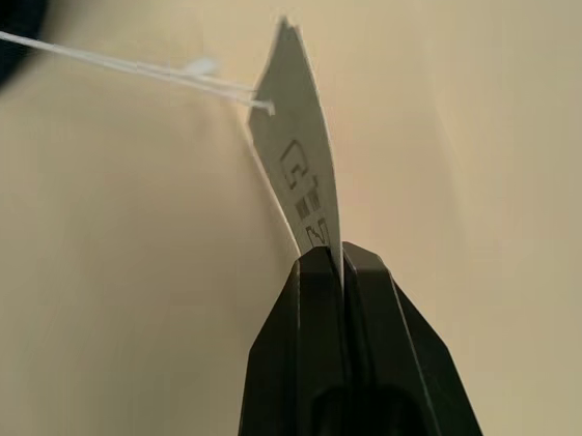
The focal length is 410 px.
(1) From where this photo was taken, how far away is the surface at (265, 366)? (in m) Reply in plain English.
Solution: It's roughly 0.062 m from the lens.
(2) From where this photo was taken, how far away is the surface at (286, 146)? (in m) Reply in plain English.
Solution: It's roughly 0.107 m from the lens.
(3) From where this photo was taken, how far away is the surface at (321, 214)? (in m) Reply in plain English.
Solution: It's roughly 0.092 m from the lens.
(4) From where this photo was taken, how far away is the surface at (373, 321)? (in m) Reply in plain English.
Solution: It's roughly 0.065 m from the lens.
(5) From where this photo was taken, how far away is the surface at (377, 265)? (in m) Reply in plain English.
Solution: It's roughly 0.076 m from the lens.
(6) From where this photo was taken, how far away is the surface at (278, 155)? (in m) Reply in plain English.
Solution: It's roughly 0.115 m from the lens.
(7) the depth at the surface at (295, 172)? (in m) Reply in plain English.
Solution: It's about 0.104 m away.
